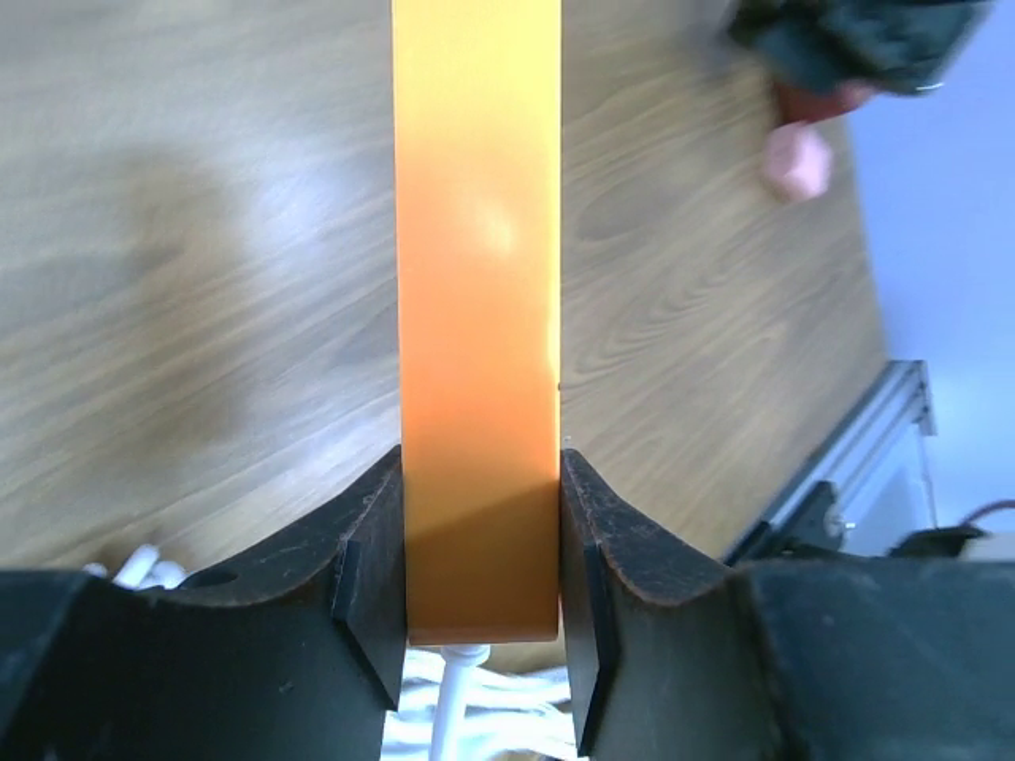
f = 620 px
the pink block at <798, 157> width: 5 centimeters
